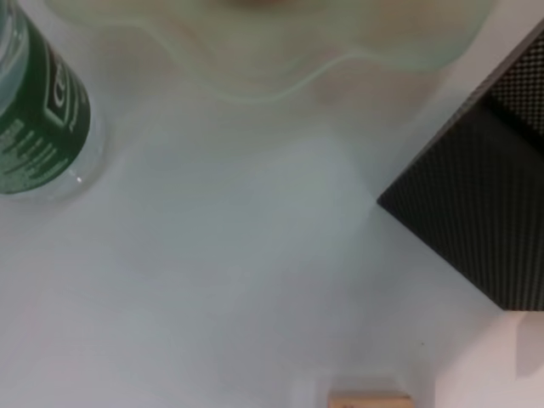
Question: How far off is pixel (246,48) from pixel (304,32)? Give it in m. Roughly is fine.
Answer: Close to 0.03 m.

Question: I want to know how far pixel (456,71) is from the camera. Give it in m. Roughly is fine.
Answer: It's 0.24 m away.

Question: Between pixel (456,71) and pixel (498,212), how far is it? Give it in m. Roughly is fine.
Answer: roughly 0.11 m

Question: From where this photo was taken, how far away is pixel (421,81)? Give it in m. Roughly is fine.
Answer: Depth: 0.24 m.

